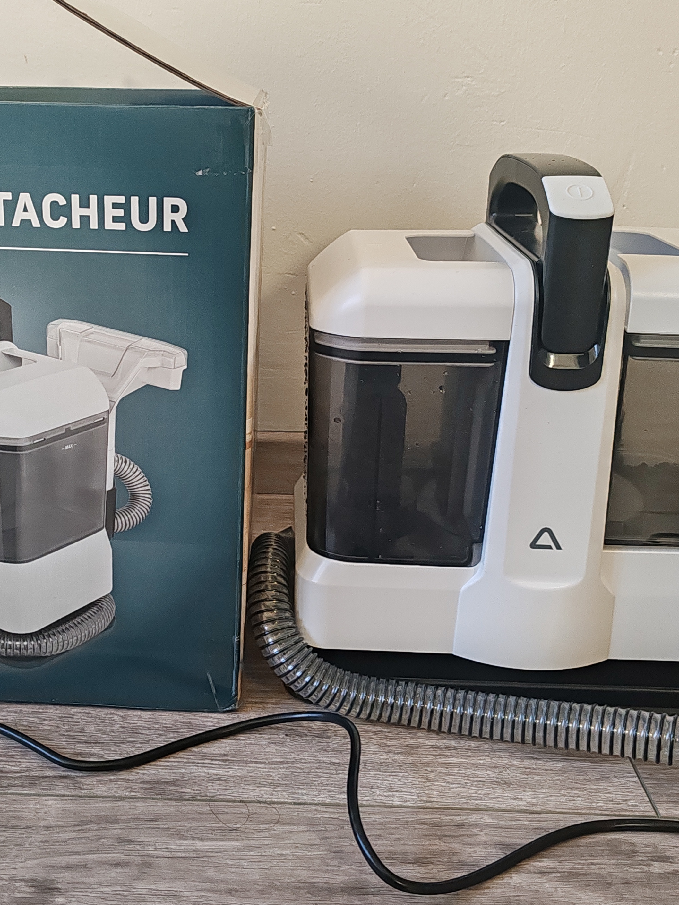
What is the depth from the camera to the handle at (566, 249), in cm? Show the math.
Opposite edges: (568, 156), (547, 350)
Real size across the line of sight: about 13.2 cm
Size in the image = sqrt((568 - 547)^2 + (350 - 156)^2) = 195 px
Focal length: about 1020 px
Distance from the camera = focal length * real size / size in the image = 1020 * 13.2 / 195 = 69.0 cm
